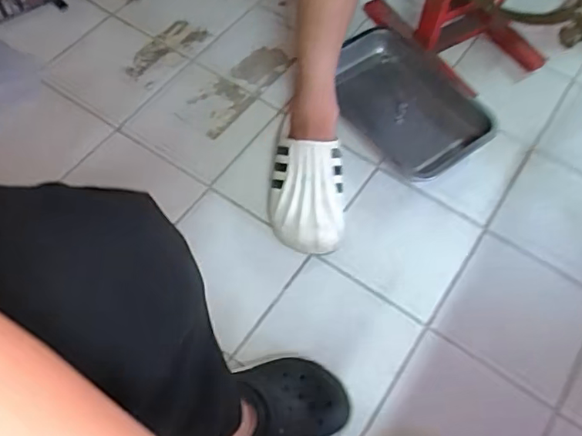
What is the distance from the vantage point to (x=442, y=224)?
876mm

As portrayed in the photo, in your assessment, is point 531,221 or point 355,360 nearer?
point 355,360

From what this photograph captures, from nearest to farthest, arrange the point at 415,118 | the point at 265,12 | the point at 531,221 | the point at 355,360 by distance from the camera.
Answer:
the point at 355,360, the point at 531,221, the point at 415,118, the point at 265,12

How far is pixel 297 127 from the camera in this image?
83.5 centimetres

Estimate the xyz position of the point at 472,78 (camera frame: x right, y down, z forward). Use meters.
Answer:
(0.329, -0.253, 1.020)

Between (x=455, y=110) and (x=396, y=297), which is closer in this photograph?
(x=396, y=297)

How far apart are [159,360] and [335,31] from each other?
1.826ft

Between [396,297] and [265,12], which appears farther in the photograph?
[265,12]

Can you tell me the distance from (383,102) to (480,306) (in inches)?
15.26

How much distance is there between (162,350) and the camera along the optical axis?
0.320 meters

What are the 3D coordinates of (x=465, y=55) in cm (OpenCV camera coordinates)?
(32.0, -29.7, 103.3)

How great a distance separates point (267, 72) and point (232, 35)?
11.6cm

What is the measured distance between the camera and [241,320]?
2.610ft

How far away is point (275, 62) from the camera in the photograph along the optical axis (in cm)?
101.9

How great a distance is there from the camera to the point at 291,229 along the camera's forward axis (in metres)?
0.816

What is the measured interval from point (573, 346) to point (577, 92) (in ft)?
1.496

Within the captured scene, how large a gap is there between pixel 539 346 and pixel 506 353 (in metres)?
0.048

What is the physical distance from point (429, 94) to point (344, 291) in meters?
0.392

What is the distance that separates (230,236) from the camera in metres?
0.865

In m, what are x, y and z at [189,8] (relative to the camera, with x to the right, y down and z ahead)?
(-0.193, -0.397, 1.080)

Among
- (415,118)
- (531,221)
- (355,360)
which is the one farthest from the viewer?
(415,118)

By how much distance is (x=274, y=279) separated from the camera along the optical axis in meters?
0.828

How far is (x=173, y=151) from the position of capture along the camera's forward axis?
3.048ft
